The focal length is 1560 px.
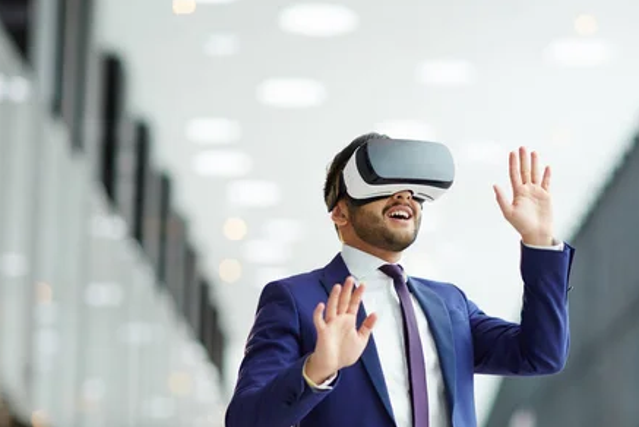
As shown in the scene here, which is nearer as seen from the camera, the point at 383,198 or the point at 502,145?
the point at 383,198

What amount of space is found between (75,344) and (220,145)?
281 cm

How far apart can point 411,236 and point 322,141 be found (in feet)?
35.5

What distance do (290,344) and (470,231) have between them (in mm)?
11958

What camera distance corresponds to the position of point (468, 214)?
14.2 m

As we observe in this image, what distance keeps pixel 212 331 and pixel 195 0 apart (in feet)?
31.6

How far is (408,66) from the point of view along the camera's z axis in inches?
467

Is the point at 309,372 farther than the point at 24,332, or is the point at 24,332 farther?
the point at 24,332

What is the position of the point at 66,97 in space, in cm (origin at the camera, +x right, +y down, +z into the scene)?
(-188, -86, 1159)

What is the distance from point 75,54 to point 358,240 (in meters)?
9.22

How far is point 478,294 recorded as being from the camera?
1487cm

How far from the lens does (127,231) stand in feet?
49.9

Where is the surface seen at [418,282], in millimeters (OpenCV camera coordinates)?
(176, 123, 2748)

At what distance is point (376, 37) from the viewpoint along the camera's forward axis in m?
11.4

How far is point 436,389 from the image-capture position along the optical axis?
261 centimetres

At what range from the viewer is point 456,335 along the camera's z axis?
269 centimetres

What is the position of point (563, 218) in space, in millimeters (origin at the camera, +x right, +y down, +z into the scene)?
(2335, 49, 14860)

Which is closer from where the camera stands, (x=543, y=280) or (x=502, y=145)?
(x=543, y=280)

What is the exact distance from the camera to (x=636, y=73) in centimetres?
1231

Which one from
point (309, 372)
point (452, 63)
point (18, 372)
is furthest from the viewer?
point (452, 63)

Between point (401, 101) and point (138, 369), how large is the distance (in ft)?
16.5

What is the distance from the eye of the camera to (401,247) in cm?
266

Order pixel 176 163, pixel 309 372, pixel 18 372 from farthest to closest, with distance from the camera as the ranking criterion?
pixel 176 163 > pixel 18 372 > pixel 309 372
